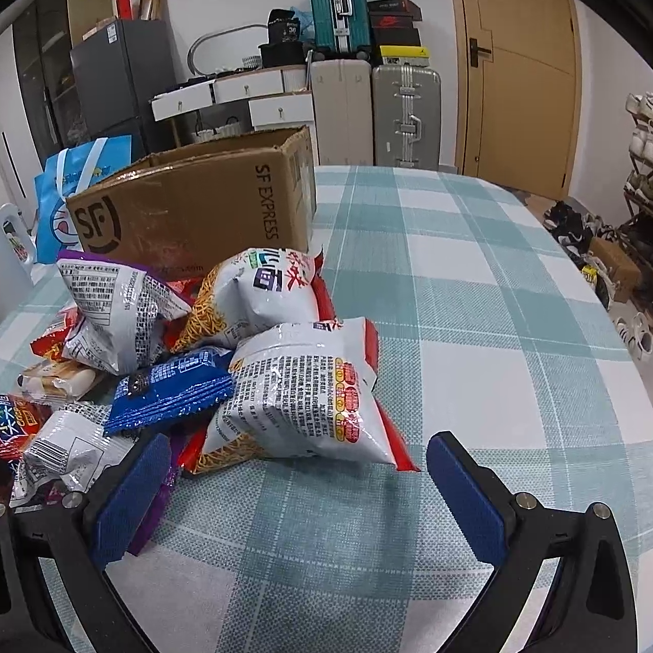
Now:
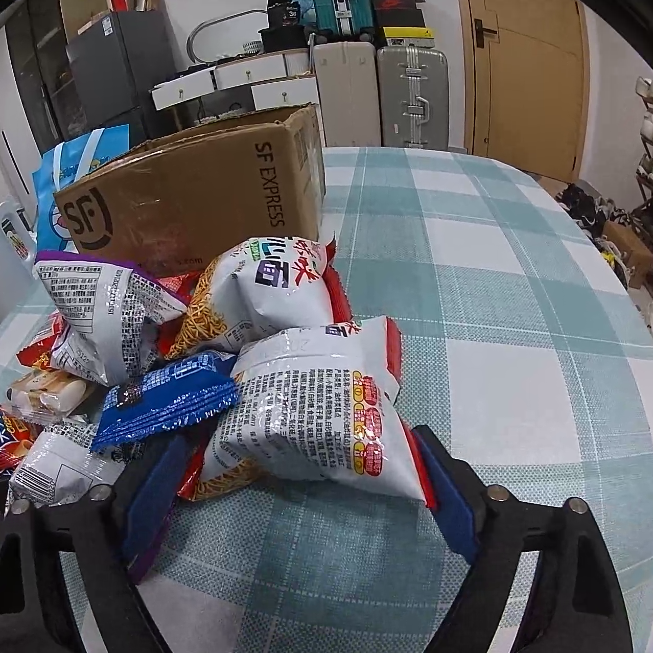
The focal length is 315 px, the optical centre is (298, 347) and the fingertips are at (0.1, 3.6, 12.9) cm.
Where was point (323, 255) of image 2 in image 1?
[312, 265]
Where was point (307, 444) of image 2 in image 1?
[297, 415]
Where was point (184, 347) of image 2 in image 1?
[188, 341]
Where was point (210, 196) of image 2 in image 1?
[214, 210]
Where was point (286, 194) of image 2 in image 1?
[280, 211]
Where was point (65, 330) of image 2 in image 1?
[78, 323]
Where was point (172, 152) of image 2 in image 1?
[181, 169]
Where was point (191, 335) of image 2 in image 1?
[195, 331]
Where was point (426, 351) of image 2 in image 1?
[402, 350]
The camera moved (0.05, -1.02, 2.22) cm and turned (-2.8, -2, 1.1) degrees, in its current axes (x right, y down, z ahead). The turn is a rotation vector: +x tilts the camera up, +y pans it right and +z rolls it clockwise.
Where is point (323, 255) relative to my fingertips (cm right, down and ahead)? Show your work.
Match in image 1: (312, 265)
Lens distortion: small
With the camera's turn undone = (312, 265) rotated by (2.8, 2, -1.1) degrees = (322, 248)
Parallax in y = 248 - 255 = -7 px, too small to triangulate
Depth ≈ 16.4 cm
Right of the camera ≈ 1.4 cm
Down from the camera ≈ -5.0 cm
Offset = (right, down, depth) - fingertips = (1.4, -5.0, 16.4) - (0.1, 3.6, 12.9) = (1.3, -8.6, 3.5) cm
Would the fingertips close on that exact spot? no
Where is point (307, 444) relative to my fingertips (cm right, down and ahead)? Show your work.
Match in image 1: (297, 415)
Lens distortion: small
With the camera's turn undone = (297, 415) rotated by (2.8, 2, -1.1) degrees = (309, 399)
Parallax in y = 399 - 444 = -45 px
Pixels from centre = 399 - 347 = 52 px
Depth = (focal length × move down - pixels from centre × move ahead) / parallax = (315 × (-1.02) - 52 × 2.22) / (-45) = (-321.3 - 115.44) / (-45) = -436.74 / (-45) = 9.7 cm
Right of the camera = (x - centre x) × depth / focal length = (307 - 298) × 9.7 / 315 = 0.3 cm
Down from the camera = (y - centre y) × depth / focal length = (444 - 347) × 9.7 / 315 = 3.0 cm
Offset = (right, down, depth) - fingertips = (0.3, 3.0, 9.7) - (0.1, 3.6, 12.9) = (0.2, -0.6, -3.2) cm
Would the fingertips close on that exact spot? maybe
